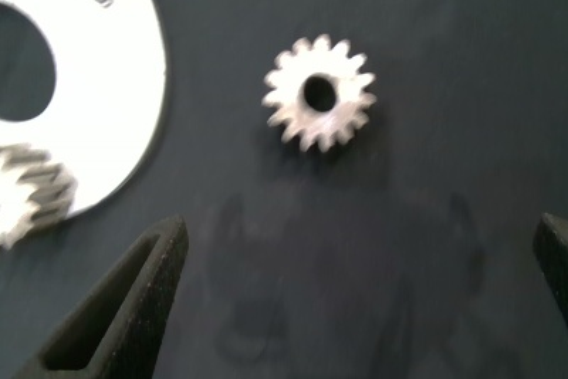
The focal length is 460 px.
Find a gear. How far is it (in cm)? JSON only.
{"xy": [317, 88], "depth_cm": 19.8}
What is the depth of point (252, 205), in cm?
21.6
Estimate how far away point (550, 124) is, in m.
0.20
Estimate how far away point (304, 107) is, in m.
0.18
